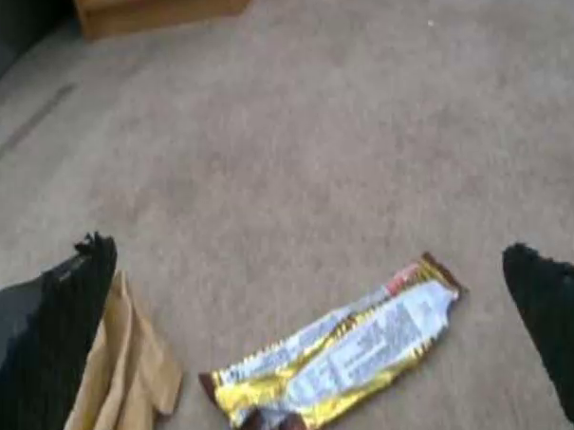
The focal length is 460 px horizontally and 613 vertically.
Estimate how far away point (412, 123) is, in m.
0.550
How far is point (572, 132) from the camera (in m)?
0.469
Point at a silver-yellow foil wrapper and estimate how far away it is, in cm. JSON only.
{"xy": [284, 393], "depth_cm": 33.9}
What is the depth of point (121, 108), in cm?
79.7
